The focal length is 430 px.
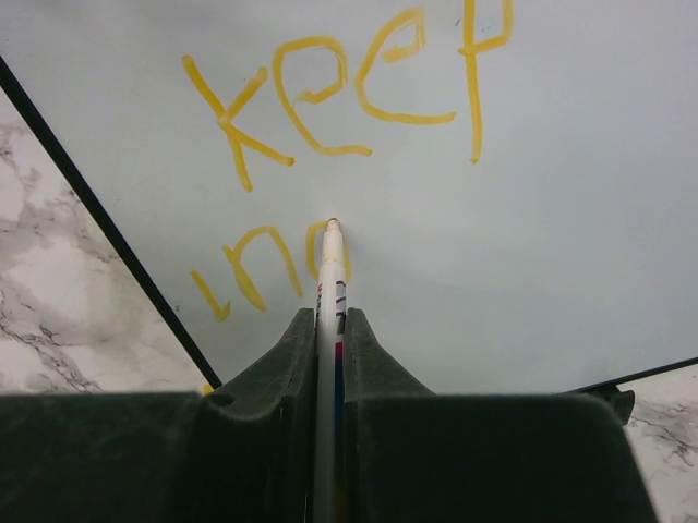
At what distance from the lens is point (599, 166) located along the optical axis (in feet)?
0.60

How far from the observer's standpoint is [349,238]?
0.618 ft

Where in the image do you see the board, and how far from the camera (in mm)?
(545, 218), 195 mm

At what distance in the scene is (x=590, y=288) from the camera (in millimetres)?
224

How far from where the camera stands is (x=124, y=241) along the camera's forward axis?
176 millimetres

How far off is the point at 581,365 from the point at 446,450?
0.27 metres

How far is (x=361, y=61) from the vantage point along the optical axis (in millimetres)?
149

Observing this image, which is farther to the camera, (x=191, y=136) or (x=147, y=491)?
(x=191, y=136)

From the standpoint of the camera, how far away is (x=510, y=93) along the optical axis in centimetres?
16.1

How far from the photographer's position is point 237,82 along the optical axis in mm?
148

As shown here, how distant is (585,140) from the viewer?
176 mm

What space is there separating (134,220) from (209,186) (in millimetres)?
35

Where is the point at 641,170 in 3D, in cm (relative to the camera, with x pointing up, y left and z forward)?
(4.1, -12.8, 18.7)

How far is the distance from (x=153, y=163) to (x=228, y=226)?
3.7 centimetres

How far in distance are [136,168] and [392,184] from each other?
0.325ft

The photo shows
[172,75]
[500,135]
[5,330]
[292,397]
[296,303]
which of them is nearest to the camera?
[292,397]

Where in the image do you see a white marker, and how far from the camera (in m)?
(331, 283), 0.154 m

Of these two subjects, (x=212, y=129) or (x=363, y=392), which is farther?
(x=212, y=129)

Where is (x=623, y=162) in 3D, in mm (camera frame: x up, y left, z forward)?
(44, -118, 183)
